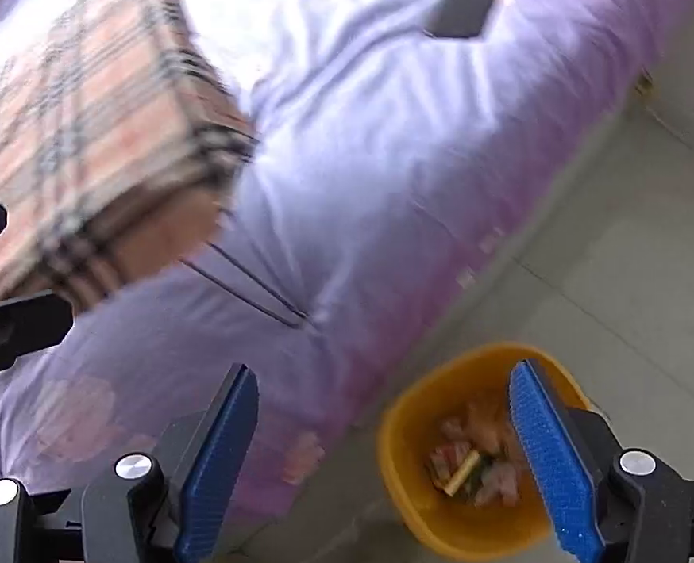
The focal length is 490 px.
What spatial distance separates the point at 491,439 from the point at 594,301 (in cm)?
38.9

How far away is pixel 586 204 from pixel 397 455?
2.290 feet

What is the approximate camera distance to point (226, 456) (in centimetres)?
9.8

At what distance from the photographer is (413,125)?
496 mm

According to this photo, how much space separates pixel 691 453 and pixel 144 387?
2.862 ft

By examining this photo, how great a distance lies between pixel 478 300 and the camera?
904mm

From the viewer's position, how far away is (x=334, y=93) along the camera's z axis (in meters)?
0.561

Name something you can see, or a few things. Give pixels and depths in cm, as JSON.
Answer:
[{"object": "purple bed", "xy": [390, 105], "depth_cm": 52.2}]

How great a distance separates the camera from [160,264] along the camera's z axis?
0.690 ft

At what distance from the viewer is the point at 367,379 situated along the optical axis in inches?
19.67

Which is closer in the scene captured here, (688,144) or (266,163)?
(266,163)

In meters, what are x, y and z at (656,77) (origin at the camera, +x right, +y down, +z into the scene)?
(0.686, -0.450, 0.862)

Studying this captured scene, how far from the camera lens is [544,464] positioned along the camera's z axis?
93 mm

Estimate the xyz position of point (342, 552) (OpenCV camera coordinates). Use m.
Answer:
(-0.016, 0.473, 0.760)

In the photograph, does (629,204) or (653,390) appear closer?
(653,390)

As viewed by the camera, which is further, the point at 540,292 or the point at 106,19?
the point at 540,292

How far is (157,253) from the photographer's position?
209mm

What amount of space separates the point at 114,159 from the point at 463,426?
1.894 feet
